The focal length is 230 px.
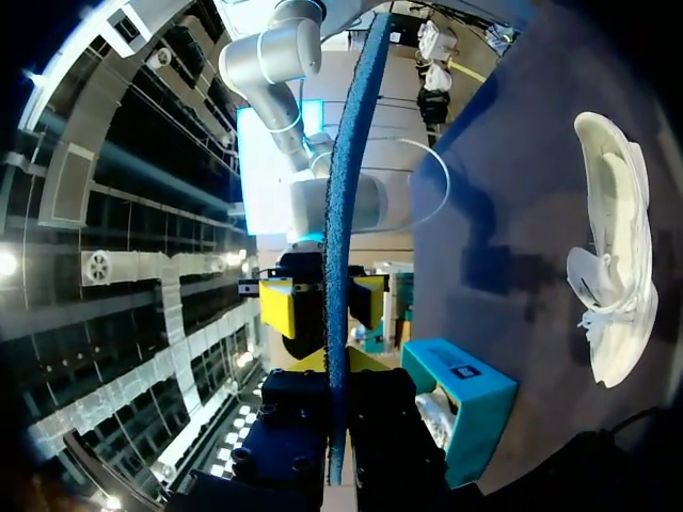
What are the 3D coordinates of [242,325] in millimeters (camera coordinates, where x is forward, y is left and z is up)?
(6413, 3016, -2016)

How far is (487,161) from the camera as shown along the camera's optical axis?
15.58 inches

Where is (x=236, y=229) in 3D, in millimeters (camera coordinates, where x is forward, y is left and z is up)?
(6252, 3090, 948)

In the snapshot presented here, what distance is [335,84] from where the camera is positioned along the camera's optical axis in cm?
191.7

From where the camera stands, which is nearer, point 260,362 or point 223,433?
point 223,433

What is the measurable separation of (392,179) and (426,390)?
76.29 inches

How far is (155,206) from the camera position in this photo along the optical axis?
3.257 meters

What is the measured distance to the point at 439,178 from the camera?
26.07 inches

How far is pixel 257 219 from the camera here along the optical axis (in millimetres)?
1660

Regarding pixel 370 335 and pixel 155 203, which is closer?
pixel 370 335

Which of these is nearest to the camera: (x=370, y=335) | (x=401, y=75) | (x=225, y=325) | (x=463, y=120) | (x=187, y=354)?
(x=463, y=120)

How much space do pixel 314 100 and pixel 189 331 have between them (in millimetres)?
5135

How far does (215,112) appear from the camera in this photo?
173.67 inches

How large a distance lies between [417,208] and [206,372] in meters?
5.969

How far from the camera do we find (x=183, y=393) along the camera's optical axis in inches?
136.60

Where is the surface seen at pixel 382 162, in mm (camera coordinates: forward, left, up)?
(2068, -430, 982)

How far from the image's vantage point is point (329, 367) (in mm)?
71

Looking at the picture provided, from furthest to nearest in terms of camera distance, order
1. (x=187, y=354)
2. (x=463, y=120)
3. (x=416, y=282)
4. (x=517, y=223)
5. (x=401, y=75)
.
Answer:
(x=187, y=354) > (x=401, y=75) > (x=416, y=282) > (x=463, y=120) > (x=517, y=223)

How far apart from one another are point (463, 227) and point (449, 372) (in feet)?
1.209

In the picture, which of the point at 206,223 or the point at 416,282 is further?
the point at 206,223

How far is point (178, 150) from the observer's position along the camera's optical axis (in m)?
3.658

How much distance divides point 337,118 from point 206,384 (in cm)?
615.1

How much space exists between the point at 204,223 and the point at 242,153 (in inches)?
171.64
